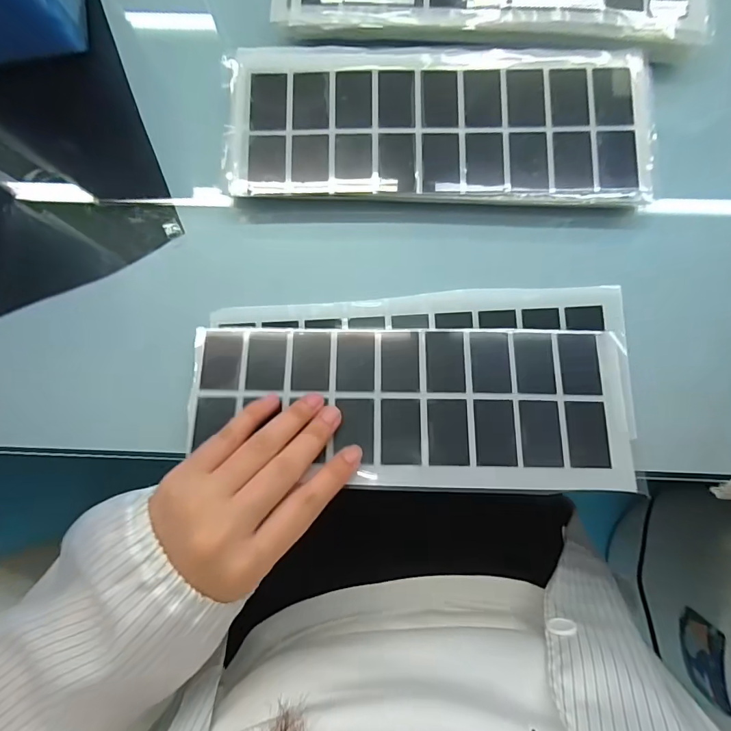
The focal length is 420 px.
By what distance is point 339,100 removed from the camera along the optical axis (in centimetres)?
28.3

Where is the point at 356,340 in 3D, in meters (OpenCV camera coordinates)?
(-0.006, -0.016, 0.278)

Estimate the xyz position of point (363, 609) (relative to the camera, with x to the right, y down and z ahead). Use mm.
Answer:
(-2, 184, 317)

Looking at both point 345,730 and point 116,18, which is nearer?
point 345,730

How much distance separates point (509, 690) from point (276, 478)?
16.4 centimetres

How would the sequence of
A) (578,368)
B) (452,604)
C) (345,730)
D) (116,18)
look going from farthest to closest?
1. (116,18)
2. (452,604)
3. (578,368)
4. (345,730)

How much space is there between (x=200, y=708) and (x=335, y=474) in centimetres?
15.0

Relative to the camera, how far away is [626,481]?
9.94 inches

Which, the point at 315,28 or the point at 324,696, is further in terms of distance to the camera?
the point at 315,28

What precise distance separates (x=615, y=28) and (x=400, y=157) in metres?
0.163

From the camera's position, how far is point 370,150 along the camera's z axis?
280mm

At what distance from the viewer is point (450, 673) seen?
239mm

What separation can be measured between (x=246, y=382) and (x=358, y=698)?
0.610ft

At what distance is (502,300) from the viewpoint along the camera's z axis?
28.2cm

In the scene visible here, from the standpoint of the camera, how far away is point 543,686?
21.8cm

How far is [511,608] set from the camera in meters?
0.307

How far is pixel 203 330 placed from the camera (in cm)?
27.9

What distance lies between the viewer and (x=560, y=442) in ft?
0.847

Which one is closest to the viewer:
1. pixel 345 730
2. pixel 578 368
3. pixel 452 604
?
pixel 345 730

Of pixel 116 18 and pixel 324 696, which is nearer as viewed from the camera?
pixel 324 696

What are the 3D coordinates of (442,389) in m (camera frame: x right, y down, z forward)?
(0.049, 0.015, 0.267)

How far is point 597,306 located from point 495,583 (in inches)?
9.31

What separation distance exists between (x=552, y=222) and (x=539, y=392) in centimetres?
11.8
